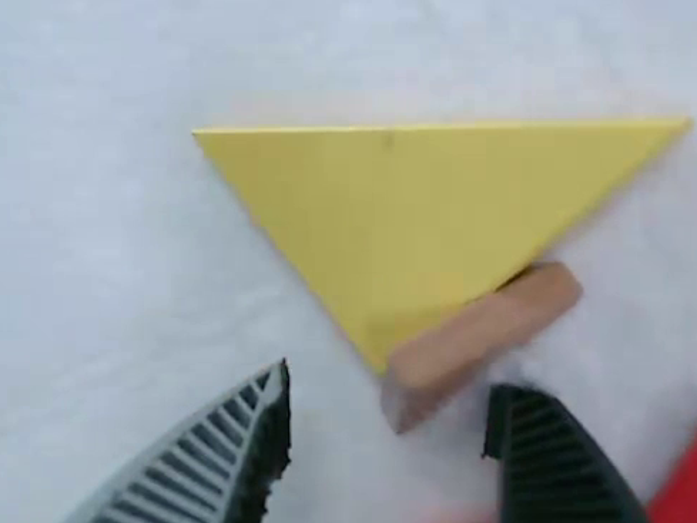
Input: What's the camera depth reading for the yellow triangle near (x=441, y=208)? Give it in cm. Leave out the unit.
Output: 12
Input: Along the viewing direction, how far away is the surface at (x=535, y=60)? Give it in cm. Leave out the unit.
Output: 11
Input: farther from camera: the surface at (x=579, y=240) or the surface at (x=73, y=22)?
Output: surface at (x=73, y=22)
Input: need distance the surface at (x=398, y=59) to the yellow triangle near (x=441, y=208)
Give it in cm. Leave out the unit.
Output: 3
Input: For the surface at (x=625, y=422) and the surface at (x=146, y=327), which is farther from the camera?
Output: surface at (x=146, y=327)
